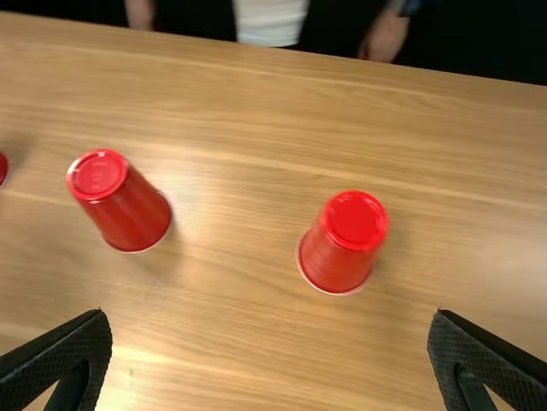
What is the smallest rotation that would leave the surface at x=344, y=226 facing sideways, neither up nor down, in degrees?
89°

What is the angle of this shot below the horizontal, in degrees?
64°

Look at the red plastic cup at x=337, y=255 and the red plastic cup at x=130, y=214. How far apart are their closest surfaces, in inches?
6.5 inches

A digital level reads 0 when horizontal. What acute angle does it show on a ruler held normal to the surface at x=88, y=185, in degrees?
89°

